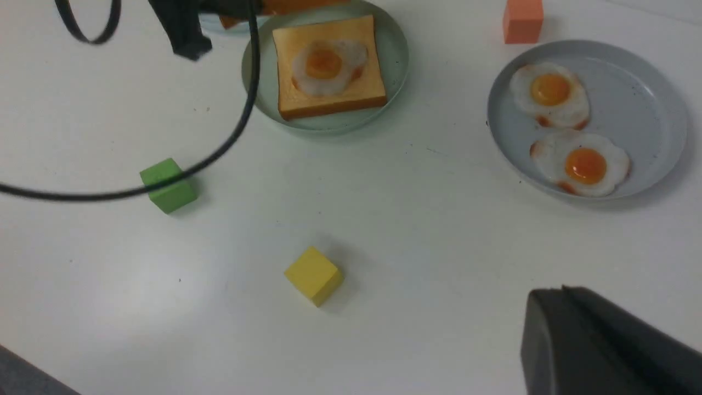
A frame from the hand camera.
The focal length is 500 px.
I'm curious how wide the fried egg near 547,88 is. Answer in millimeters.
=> Approx. 75 millimeters.
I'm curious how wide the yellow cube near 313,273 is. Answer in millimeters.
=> Approx. 44 millimeters.
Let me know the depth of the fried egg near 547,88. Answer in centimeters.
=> Approx. 51.6 centimeters.
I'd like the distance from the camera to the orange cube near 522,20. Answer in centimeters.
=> Approx. 52.6 centimeters.
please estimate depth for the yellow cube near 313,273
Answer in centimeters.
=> Approx. 43.1 centimeters.
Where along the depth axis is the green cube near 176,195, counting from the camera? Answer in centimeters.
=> Approx. 49.1 centimeters.
